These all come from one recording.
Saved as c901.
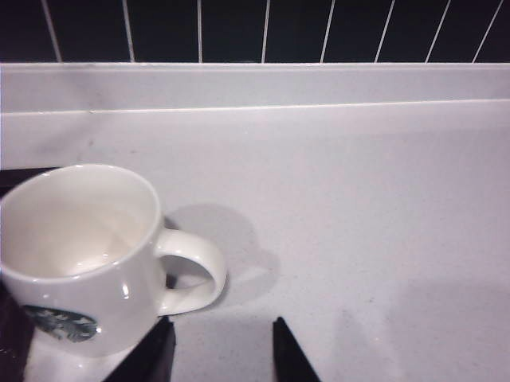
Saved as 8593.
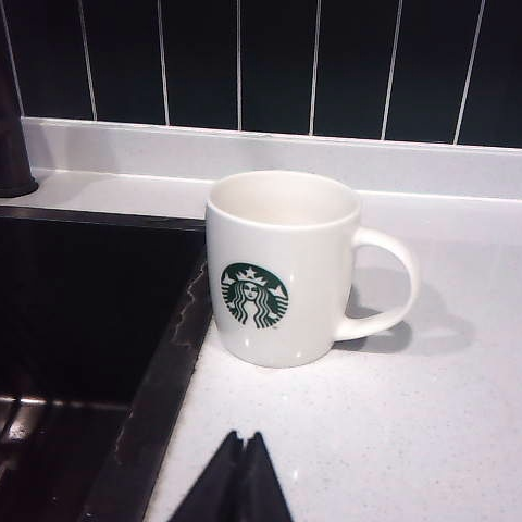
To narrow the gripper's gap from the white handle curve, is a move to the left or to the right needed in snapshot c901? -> left
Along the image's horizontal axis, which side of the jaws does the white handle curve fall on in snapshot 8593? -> right
